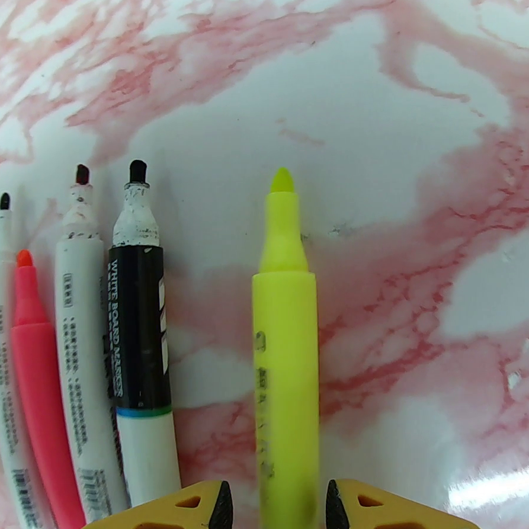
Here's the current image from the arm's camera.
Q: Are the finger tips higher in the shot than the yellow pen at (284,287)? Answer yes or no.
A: no
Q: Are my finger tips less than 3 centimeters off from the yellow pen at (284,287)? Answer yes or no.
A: no
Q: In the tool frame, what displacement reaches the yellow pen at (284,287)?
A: right: 0.8 centimeters, up: 4.4 centimeters and forward: 1.9 centimeters
